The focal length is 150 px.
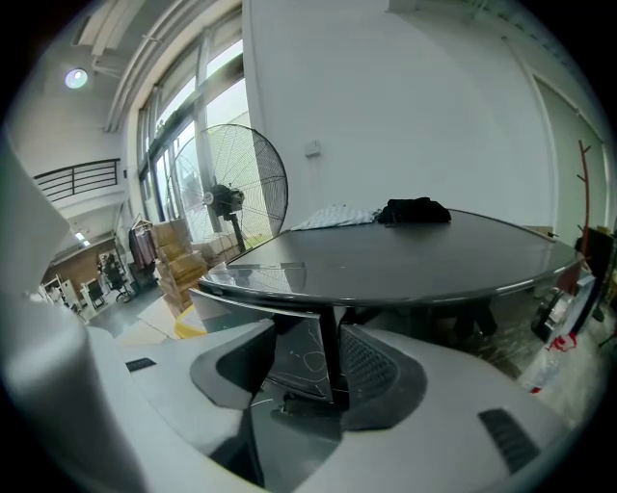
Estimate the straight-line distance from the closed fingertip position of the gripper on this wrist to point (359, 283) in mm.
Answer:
56

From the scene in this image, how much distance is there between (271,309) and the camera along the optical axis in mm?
114

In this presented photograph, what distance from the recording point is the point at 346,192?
79.1 cm

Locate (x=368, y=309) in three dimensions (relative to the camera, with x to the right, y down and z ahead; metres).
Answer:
(0.045, 0.046, 0.101)

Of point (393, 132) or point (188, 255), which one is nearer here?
point (393, 132)

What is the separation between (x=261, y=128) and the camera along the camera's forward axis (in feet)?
2.570

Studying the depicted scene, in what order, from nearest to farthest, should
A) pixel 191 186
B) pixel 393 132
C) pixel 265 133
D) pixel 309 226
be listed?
1. pixel 309 226
2. pixel 393 132
3. pixel 265 133
4. pixel 191 186

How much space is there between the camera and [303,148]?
0.771 m

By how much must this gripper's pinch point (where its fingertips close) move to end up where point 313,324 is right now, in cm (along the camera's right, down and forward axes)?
(1.1, 0.4, -0.4)

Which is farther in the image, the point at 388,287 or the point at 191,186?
the point at 191,186

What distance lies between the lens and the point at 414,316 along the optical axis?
94 mm

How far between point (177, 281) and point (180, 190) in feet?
5.826

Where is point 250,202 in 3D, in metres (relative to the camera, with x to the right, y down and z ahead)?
(-0.327, -0.262, 0.764)

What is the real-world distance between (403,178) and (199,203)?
217.8 centimetres

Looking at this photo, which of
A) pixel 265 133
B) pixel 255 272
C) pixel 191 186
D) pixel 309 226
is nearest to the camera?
pixel 255 272

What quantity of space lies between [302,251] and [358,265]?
0.288 feet

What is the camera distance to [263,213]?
762mm

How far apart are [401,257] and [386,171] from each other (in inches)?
30.10

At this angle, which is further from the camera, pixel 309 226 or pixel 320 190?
pixel 320 190

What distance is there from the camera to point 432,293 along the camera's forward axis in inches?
3.77

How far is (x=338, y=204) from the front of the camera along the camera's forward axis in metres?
0.831

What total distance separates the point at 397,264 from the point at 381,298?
51 millimetres

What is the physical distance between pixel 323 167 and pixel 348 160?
148 mm

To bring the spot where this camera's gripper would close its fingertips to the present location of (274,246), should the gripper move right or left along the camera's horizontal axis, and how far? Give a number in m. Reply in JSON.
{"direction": "left", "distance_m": 0.057}

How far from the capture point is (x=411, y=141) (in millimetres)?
576

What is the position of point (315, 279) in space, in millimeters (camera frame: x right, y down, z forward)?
(7, 28, 132)
